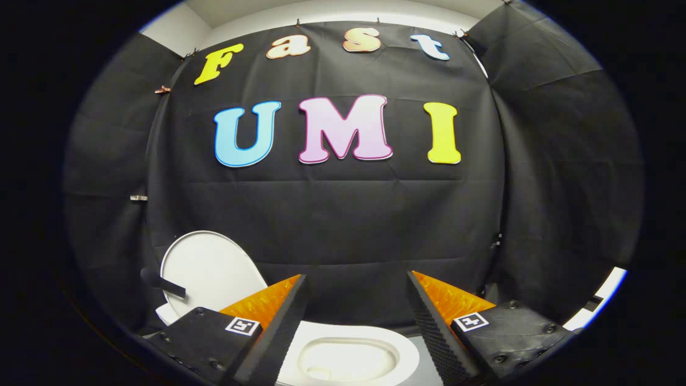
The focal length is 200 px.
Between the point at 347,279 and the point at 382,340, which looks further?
the point at 347,279

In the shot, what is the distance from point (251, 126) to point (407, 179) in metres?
0.667

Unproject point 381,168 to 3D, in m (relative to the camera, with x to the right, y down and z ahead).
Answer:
(0.139, -0.102, 0.720)

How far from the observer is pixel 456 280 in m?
0.721

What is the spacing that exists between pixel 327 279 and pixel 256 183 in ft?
1.658

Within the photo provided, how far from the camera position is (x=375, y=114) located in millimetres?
718

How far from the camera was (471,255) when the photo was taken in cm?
71.8

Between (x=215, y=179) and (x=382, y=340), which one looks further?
(x=215, y=179)

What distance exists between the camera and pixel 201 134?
72.2 cm

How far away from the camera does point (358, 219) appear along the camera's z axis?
72.1cm

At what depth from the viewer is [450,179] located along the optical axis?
718mm

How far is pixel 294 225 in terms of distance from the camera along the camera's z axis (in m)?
0.721

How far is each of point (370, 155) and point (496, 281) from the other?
36.86 inches

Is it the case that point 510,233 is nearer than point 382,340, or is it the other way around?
point 382,340

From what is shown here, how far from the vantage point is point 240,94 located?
0.725 meters

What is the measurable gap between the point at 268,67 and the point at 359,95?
0.479 metres

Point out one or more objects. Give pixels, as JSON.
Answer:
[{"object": "short dark bar", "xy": [164, 284]}, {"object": "bowl", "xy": [345, 361]}]

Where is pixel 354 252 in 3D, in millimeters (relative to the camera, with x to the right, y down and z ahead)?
(40, 256, 721)
